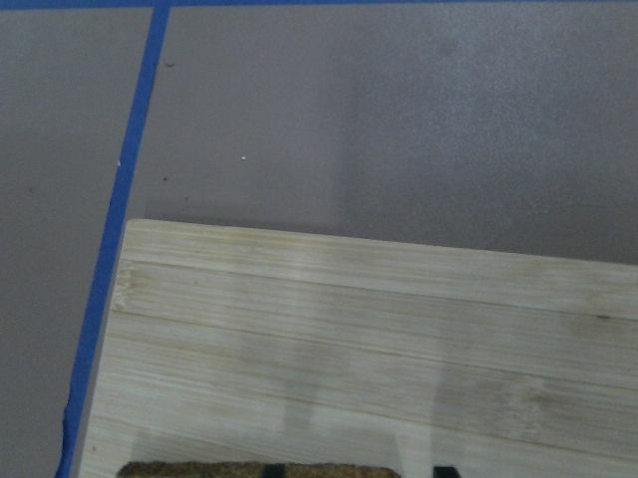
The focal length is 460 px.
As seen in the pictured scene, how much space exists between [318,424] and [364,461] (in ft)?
0.07

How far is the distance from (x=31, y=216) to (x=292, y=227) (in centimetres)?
14.3

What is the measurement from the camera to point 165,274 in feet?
0.66

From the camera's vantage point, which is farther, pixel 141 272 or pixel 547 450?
pixel 141 272

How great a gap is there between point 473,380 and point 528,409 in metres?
0.02

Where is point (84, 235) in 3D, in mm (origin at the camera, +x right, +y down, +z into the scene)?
(-119, -1, 232)

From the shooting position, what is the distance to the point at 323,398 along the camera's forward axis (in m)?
0.18

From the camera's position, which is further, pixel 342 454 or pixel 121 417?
pixel 121 417

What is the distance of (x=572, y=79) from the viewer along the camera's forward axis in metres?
0.19

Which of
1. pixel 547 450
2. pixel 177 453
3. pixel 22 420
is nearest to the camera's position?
pixel 547 450

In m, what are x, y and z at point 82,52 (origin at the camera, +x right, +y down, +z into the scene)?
(-0.132, -0.103, 0.256)

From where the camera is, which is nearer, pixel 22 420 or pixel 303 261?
pixel 303 261

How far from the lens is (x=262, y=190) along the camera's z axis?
0.706ft

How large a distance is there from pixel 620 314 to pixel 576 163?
0.06 meters

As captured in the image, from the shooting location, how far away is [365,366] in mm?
176

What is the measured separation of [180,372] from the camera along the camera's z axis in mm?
191

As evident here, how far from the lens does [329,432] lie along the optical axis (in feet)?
0.57

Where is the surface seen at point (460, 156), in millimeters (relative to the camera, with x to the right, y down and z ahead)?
(60, -35, 198)

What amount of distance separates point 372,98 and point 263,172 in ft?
0.20

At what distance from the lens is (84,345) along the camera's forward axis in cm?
22.0

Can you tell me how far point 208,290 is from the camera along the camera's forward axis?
19.5cm

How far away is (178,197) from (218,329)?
0.234 feet

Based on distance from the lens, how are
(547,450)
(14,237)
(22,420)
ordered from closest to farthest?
(547,450)
(22,420)
(14,237)
